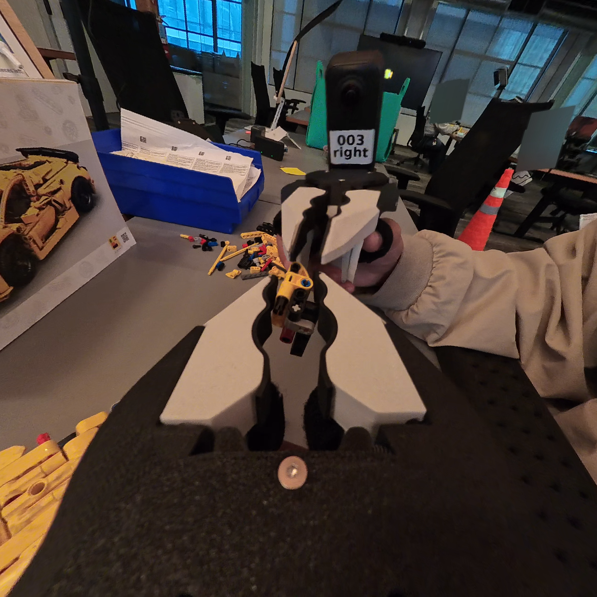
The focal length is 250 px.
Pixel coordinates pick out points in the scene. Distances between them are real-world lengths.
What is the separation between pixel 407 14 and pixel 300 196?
25.115 feet

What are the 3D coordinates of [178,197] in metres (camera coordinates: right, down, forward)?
(-0.200, -0.169, 0.418)

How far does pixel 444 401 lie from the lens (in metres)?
0.068

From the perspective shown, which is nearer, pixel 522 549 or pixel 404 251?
pixel 522 549

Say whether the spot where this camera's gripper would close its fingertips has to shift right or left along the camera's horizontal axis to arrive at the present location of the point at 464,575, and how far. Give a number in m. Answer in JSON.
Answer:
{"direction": "right", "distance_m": 0.025}

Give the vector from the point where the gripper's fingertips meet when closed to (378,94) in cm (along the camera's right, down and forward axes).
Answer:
(6.1, -14.2, 4.0)

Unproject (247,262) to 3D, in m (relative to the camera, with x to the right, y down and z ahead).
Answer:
(-0.080, -0.055, 0.390)

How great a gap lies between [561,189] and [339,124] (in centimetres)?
385.9

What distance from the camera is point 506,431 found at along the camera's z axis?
228mm

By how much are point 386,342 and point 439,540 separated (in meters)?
0.052

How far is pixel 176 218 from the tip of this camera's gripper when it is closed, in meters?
0.388

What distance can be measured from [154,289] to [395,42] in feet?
21.966

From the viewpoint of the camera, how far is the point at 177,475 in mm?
49

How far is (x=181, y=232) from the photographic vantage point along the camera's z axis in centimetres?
43.6

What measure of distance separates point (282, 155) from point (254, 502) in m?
1.042

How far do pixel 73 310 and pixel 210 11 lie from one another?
24.403ft

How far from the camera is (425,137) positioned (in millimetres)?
4512

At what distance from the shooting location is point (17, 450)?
125 millimetres

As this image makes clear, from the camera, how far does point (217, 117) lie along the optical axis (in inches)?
53.27

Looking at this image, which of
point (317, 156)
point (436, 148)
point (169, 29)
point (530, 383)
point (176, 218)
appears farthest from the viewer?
point (169, 29)

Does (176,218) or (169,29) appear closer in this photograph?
(176,218)

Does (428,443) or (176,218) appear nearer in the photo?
(428,443)

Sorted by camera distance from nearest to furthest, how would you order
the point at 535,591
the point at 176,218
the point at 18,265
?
the point at 535,591 < the point at 18,265 < the point at 176,218

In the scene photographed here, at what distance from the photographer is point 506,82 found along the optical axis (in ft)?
14.719

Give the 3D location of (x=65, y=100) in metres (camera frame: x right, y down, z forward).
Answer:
(-0.246, -0.208, 0.264)

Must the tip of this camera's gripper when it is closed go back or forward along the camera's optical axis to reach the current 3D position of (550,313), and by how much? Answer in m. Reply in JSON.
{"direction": "forward", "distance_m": 0.122}

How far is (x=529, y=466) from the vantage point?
207 millimetres
